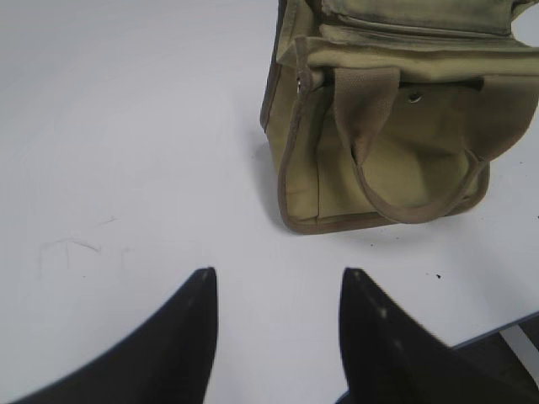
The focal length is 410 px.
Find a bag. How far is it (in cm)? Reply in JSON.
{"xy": [379, 161], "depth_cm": 39.2}
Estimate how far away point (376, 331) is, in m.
0.086
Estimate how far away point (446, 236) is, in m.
0.422
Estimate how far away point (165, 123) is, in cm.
53.6
